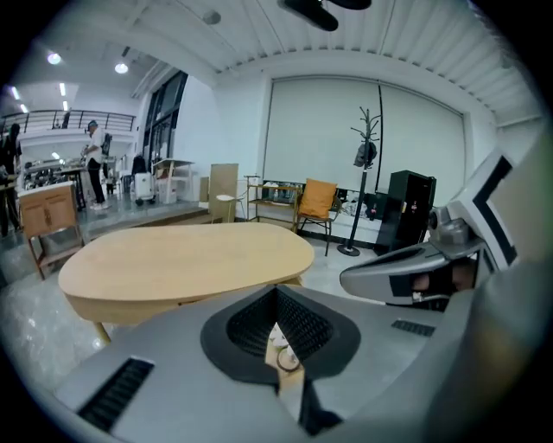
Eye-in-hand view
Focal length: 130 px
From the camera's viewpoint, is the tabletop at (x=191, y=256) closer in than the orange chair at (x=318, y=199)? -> yes
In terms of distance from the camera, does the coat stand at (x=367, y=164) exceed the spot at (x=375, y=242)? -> no
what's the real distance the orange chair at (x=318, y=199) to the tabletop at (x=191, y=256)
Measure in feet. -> 4.7 ft
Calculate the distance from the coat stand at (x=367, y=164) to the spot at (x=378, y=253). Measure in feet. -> 3.7 ft
